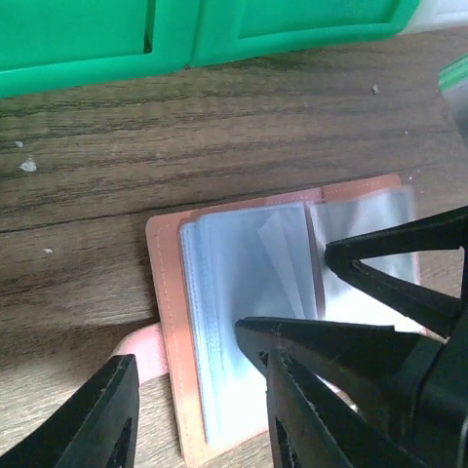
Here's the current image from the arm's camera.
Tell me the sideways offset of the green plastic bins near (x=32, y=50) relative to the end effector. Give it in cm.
Left: 4.5 cm

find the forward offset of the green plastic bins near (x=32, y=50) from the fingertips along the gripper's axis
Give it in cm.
4.0 cm

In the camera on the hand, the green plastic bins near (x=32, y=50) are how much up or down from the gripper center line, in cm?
Up: 7.4 cm

